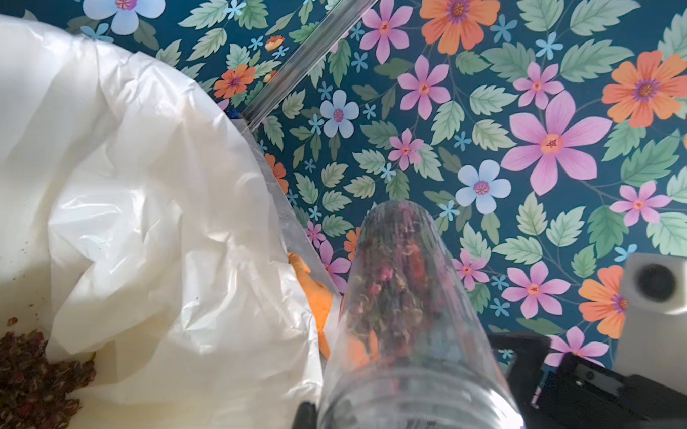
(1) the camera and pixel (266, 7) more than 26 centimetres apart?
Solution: yes
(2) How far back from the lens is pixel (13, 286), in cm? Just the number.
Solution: 25.6
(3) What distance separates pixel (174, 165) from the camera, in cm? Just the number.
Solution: 22.2
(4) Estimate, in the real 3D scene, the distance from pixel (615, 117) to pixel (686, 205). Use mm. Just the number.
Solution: 143
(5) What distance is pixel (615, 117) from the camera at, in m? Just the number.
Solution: 0.485
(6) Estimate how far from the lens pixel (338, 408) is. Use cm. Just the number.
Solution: 7.5
